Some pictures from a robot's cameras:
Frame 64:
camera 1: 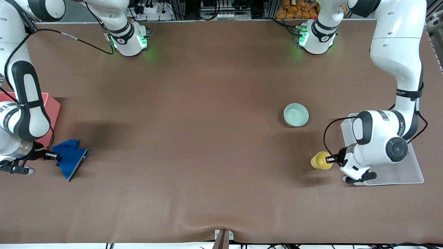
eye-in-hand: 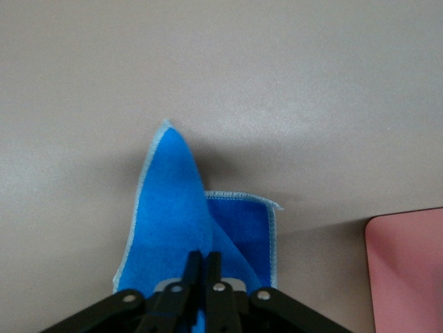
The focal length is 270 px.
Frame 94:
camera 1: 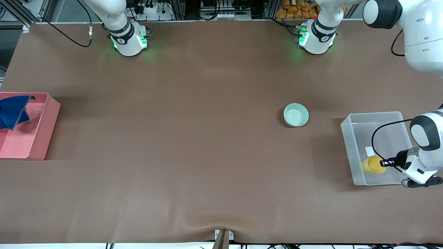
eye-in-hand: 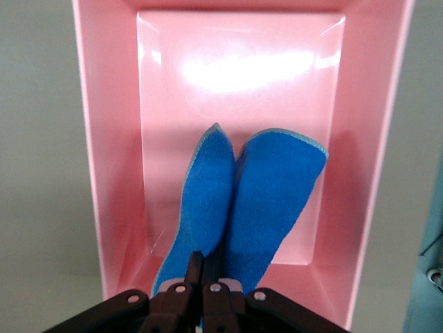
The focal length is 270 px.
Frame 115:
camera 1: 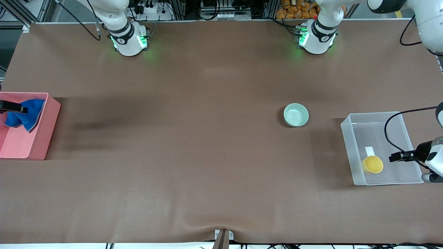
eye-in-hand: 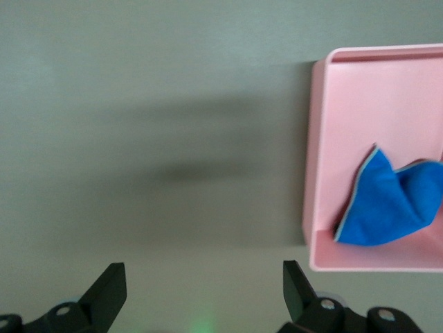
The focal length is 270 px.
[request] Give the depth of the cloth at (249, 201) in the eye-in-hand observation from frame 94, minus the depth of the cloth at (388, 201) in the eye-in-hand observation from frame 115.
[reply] -24.2 cm
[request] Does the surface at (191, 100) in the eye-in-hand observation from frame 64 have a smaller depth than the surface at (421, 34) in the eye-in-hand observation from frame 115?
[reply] Yes
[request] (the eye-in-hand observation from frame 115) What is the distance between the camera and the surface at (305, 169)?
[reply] Roughly 47.0 cm
